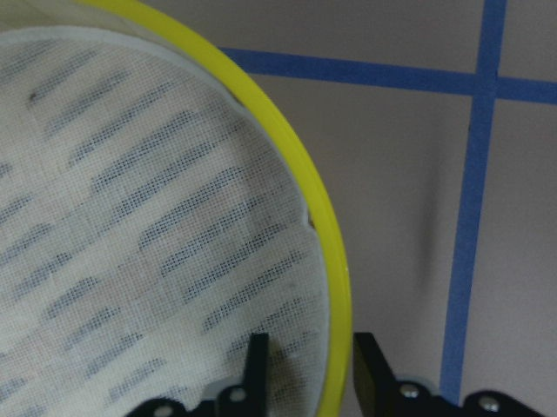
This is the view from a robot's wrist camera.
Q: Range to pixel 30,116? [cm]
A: 15.9cm
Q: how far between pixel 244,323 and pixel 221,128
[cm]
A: 7.9cm
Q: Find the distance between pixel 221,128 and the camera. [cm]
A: 16.1cm
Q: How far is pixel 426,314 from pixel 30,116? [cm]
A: 18.8cm
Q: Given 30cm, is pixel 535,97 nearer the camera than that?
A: yep
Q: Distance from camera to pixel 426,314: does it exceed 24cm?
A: nope
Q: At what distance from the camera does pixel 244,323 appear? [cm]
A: 16.2cm
